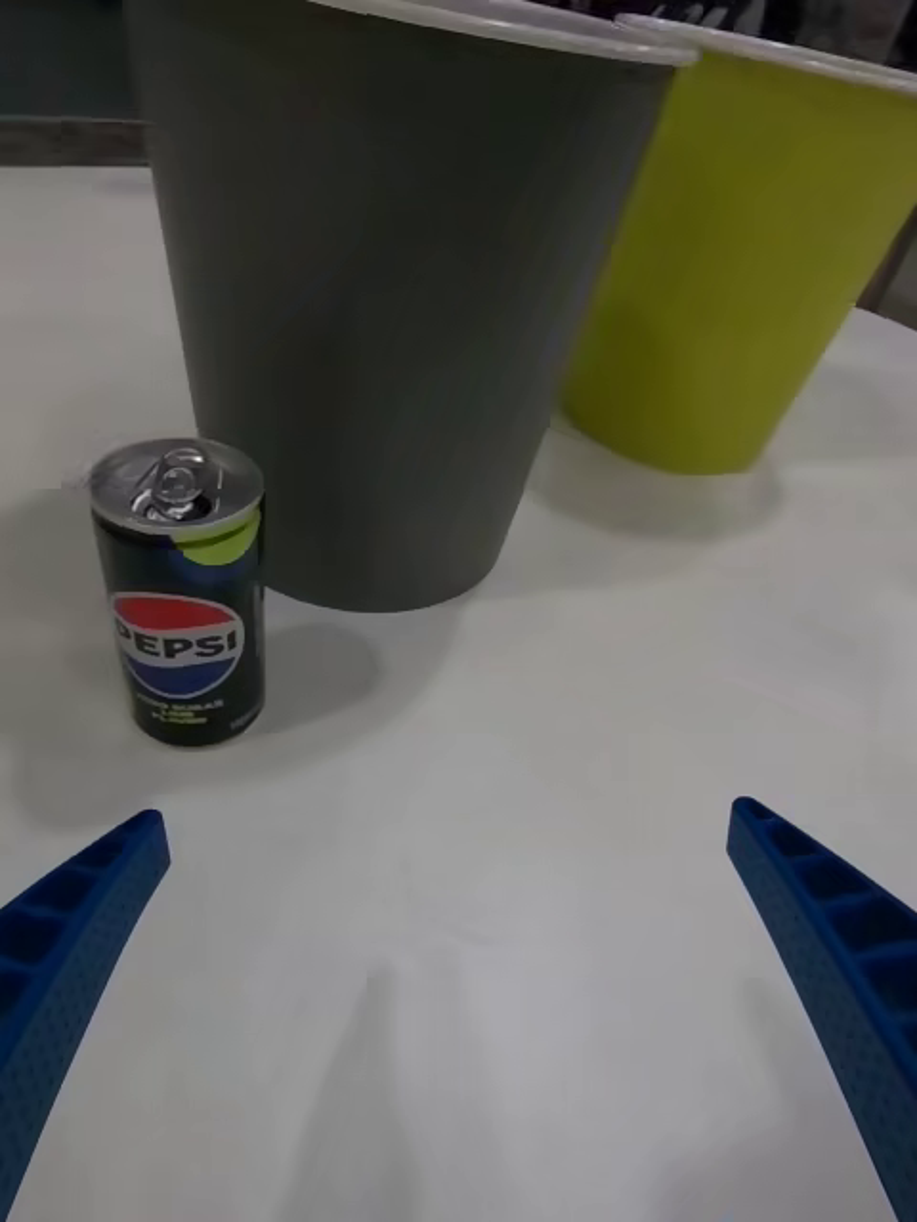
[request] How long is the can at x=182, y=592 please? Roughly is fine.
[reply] 4 in
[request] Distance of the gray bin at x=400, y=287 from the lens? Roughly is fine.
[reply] 10 in
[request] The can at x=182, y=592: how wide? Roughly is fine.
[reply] 2 in
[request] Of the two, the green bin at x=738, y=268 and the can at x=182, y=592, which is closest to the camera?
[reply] the can
